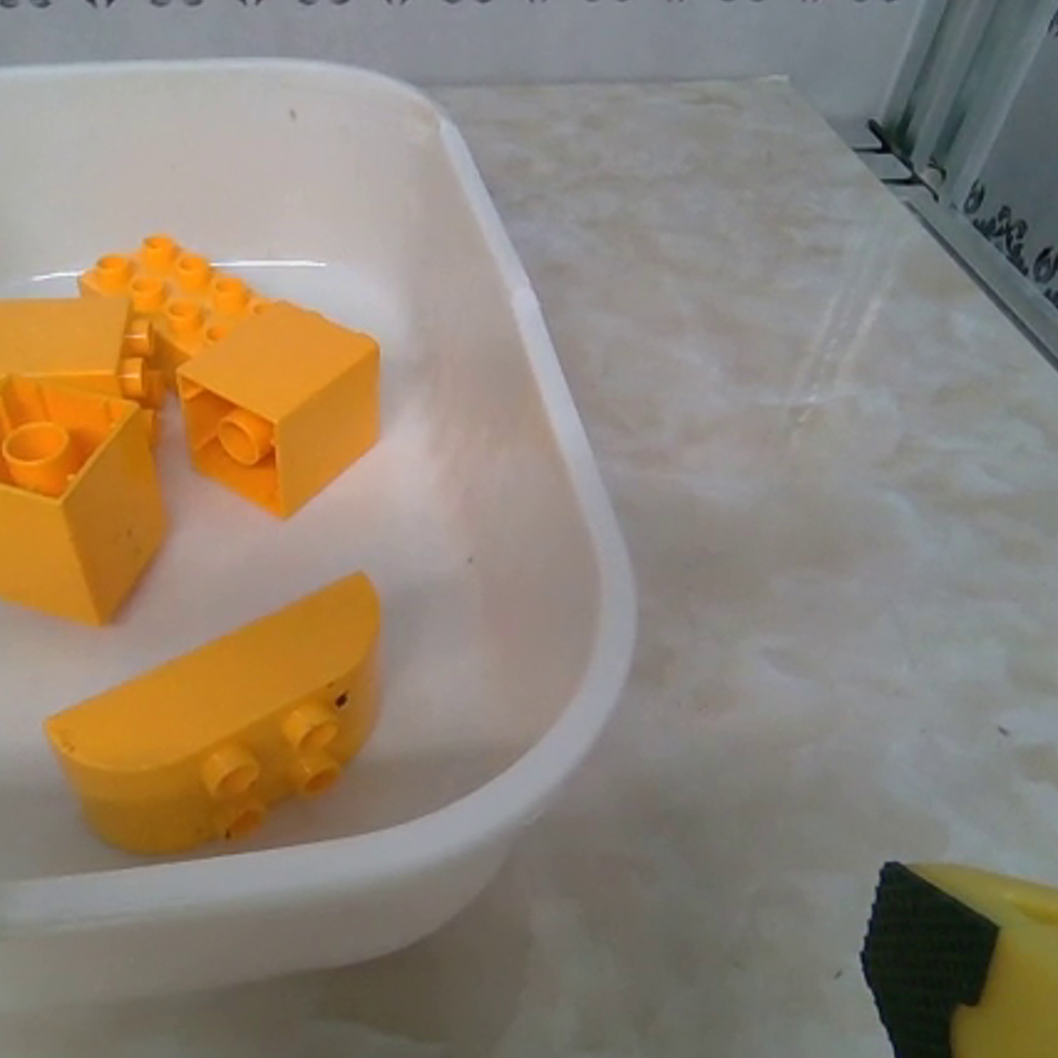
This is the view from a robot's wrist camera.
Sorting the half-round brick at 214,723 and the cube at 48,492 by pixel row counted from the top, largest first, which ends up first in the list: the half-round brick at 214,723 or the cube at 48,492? The half-round brick.
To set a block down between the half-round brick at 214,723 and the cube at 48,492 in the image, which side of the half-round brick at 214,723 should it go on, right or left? Left.
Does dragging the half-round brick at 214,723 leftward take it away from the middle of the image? Yes.
